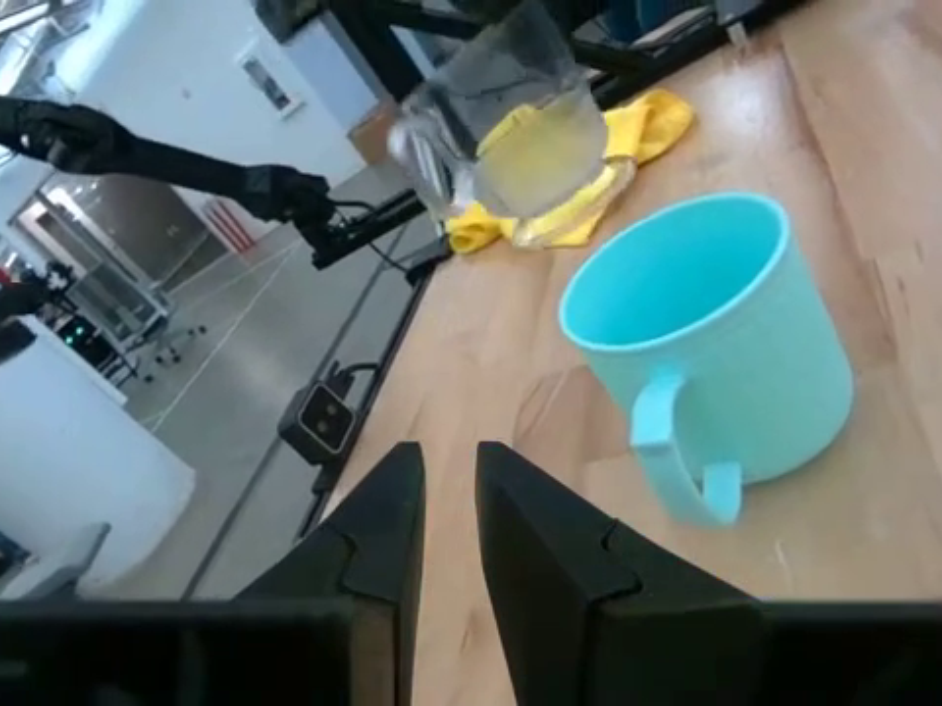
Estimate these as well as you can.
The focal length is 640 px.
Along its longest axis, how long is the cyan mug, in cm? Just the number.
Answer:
11.3
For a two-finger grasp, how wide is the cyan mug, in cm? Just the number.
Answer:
7.7
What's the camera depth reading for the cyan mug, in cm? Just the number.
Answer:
22.5
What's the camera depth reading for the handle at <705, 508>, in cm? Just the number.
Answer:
21.8
